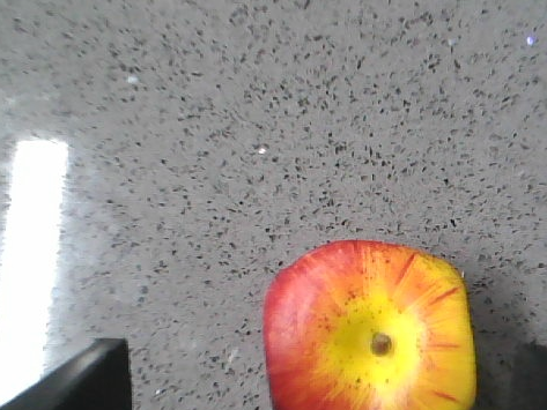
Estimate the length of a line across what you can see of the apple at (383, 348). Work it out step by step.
True span ≈ 5.7 cm
Edge pixels: (266, 355), (472, 343)
Span in pixels = √((472 − 266)² + (355 − 343)²) = 206 px
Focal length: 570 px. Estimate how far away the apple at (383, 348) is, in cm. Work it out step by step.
Distance = focal length × true span ÷ span in pixels = 570 × 5.7 ÷ 206 = 15.8 cm
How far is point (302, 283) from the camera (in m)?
0.16
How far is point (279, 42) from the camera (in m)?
0.24
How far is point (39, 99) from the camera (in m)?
0.24
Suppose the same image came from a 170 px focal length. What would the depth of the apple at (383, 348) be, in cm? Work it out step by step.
Distance = focal length × true span ÷ span in pixels = 170 × 5.7 ÷ 206 = 4.7 cm
